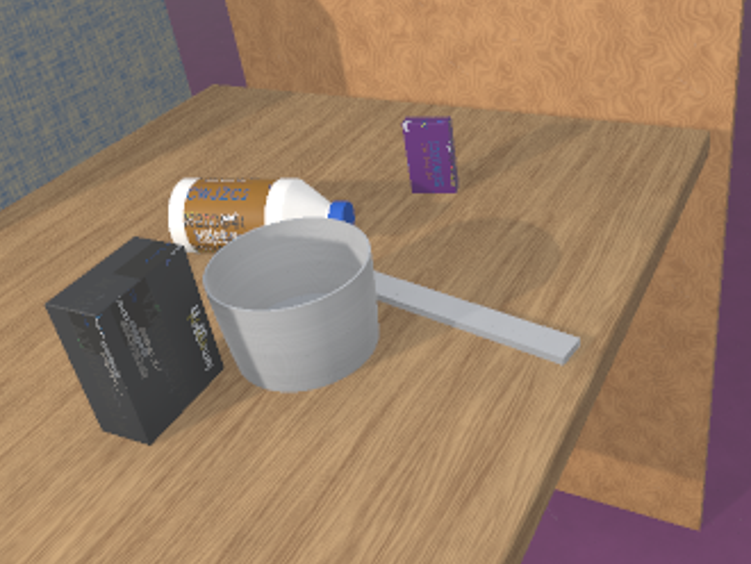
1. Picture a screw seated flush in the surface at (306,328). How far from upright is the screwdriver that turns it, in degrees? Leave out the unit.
87
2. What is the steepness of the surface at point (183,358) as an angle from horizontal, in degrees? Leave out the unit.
90
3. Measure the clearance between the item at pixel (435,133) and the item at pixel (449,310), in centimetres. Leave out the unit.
13.2
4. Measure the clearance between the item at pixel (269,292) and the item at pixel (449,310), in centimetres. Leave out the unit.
1.3
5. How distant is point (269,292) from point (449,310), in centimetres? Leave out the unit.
14.6
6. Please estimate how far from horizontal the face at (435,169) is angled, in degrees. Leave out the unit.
90
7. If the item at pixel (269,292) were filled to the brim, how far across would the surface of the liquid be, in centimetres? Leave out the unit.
11.6
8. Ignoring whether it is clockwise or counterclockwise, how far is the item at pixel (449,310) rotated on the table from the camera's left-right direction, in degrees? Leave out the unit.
39
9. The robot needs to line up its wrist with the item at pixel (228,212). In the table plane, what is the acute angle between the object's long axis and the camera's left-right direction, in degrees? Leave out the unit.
17
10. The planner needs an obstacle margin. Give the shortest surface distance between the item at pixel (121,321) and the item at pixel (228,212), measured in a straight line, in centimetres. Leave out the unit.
11.8
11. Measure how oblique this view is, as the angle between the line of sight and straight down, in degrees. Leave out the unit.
56
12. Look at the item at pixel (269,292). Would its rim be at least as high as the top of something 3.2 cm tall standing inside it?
yes
